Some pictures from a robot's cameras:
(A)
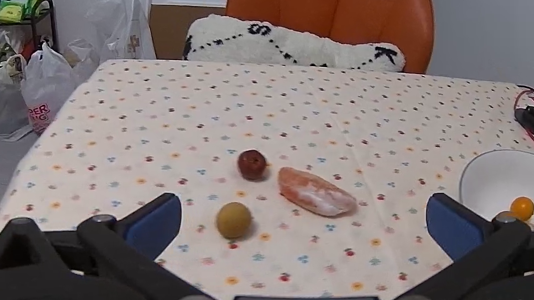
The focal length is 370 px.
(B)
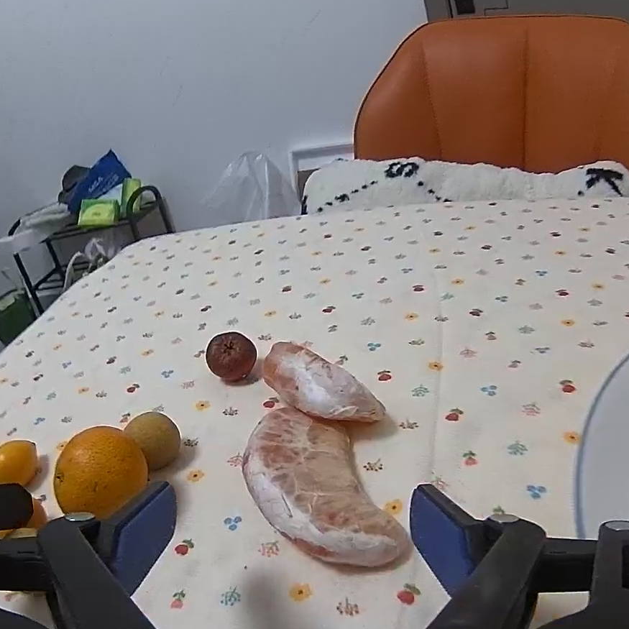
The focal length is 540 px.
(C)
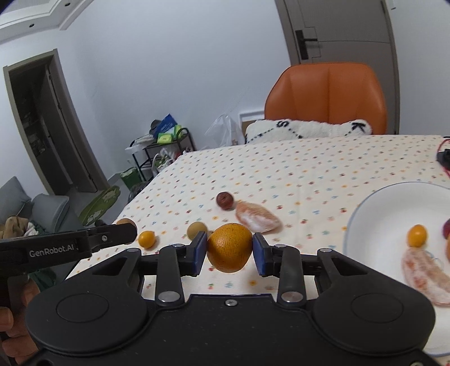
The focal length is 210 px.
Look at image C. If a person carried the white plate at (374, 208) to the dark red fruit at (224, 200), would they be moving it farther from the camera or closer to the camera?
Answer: Farther
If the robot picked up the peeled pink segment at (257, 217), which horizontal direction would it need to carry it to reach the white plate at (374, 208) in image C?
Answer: Right
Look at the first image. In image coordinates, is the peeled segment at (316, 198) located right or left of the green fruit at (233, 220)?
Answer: Right
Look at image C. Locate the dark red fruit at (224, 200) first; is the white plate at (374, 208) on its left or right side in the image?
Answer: Right
